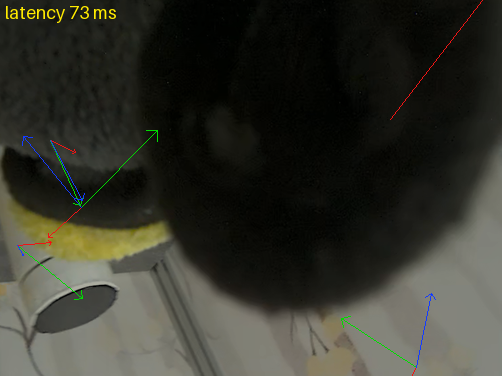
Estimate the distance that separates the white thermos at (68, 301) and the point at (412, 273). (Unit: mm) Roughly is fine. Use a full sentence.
The vector from the white thermos at (68, 301) to the point at (412, 273) has a length of 504 millimeters.

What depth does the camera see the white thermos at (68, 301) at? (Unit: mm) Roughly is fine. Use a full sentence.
From the viewpoint of this photo, the white thermos at (68, 301) is 320 millimeters away.

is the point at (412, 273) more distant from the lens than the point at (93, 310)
yes

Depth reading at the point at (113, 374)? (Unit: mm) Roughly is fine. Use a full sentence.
The picture puts the point at (113, 374) at a depth of 745 millimeters.

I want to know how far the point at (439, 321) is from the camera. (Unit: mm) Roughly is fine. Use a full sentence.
By my estimate, the point at (439, 321) is 639 millimeters from the camera.

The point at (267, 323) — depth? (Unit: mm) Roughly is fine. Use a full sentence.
The camera is separated from the point at (267, 323) by 791 millimeters.

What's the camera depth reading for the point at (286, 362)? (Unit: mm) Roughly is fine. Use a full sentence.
The point at (286, 362) sits 765 millimeters from the camera.

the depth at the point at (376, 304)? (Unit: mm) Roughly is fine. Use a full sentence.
The picture puts the point at (376, 304) at a depth of 693 millimeters.

